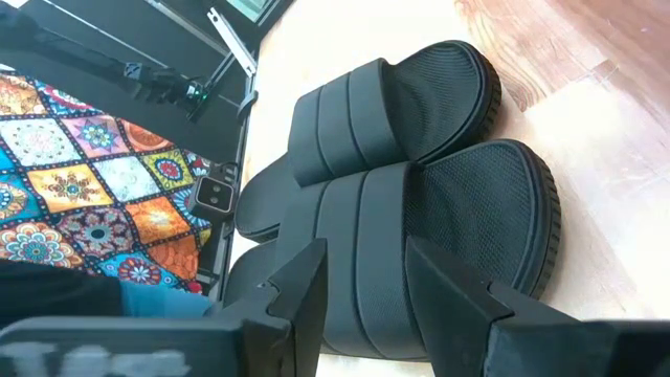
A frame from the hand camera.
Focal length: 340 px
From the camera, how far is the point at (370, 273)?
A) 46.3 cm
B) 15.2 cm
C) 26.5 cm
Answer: B) 15.2 cm
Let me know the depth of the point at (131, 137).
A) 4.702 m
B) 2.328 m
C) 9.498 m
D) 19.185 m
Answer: B) 2.328 m
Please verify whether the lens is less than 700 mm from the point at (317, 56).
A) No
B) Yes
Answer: B) Yes
